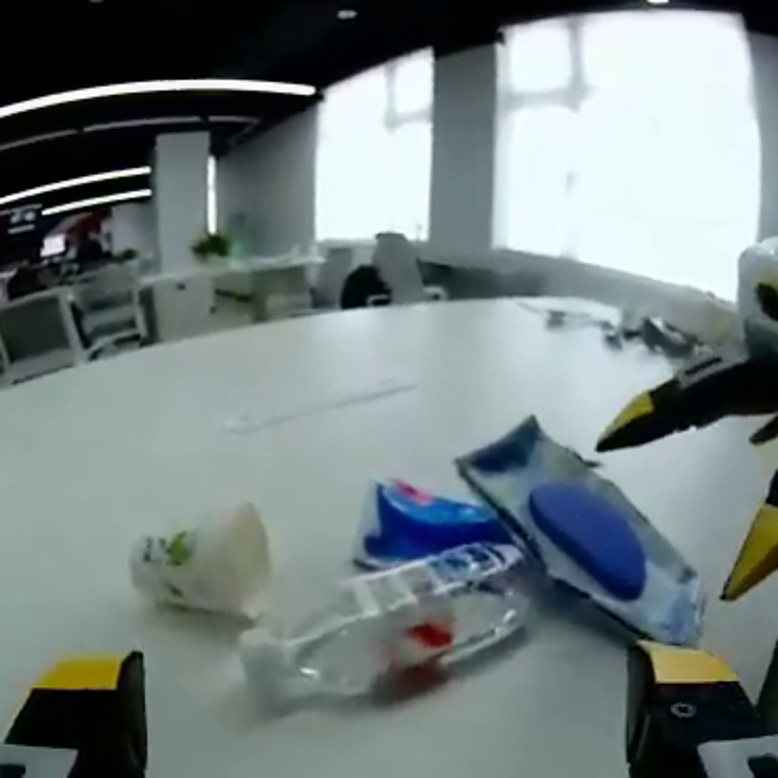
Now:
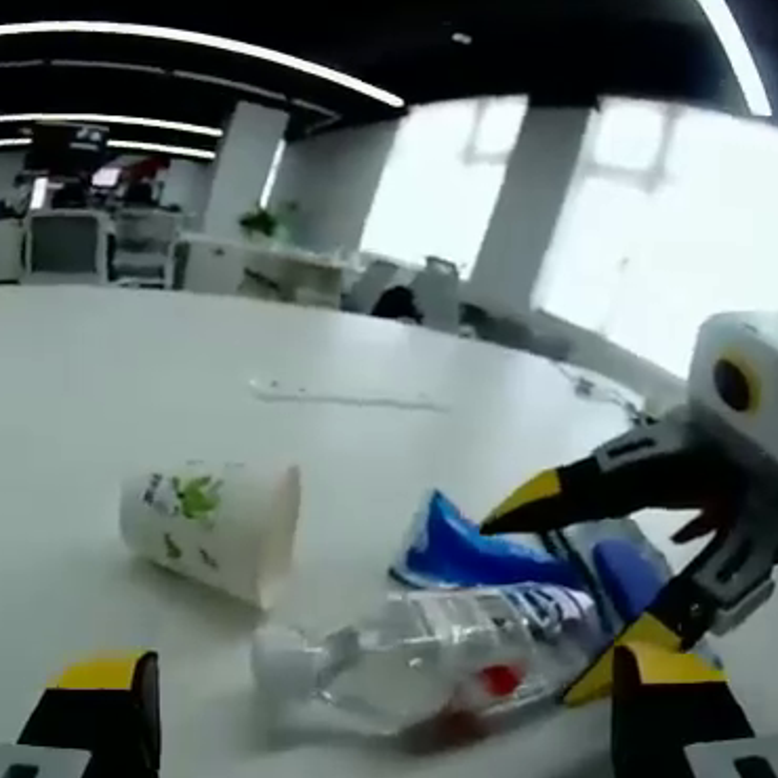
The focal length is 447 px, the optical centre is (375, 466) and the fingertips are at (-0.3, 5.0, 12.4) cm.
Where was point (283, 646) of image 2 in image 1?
[256, 643]
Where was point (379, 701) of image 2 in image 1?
[345, 669]
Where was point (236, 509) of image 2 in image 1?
[208, 551]
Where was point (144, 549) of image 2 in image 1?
[156, 596]
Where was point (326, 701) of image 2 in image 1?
[308, 676]
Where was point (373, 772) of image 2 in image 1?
[354, 725]
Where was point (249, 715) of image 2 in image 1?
[246, 699]
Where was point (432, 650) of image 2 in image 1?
[363, 625]
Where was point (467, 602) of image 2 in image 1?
[392, 579]
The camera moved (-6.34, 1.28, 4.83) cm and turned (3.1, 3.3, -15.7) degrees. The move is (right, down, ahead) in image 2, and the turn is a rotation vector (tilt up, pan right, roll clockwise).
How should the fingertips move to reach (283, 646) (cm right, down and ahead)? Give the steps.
Match in image 1: (256, 643)
Lens distortion: too large to triangulate
Depth ≈ 16.0 cm
Right of the camera ≈ -3.5 cm
Down from the camera ≈ 6.9 cm
From the fingertips = (right, down, depth) - fingertips = (-3.5, 6.9, 16.0) - (-0.3, 5.0, 12.4) = (-3.2, 1.9, 3.6) cm
Is that point where the fingertips would close? no
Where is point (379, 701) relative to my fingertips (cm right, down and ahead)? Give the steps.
Match in image 1: (345, 669)
Lens distortion: too large to triangulate
Depth ≈ 16.6 cm
Right of the camera ≈ 0.2 cm
Down from the camera ≈ 9.7 cm
From the fingertips = (right, down, depth) - fingertips = (0.2, 9.7, 16.6) - (-0.3, 5.0, 12.4) = (0.5, 4.7, 4.2) cm
Is that point where the fingertips would close? no
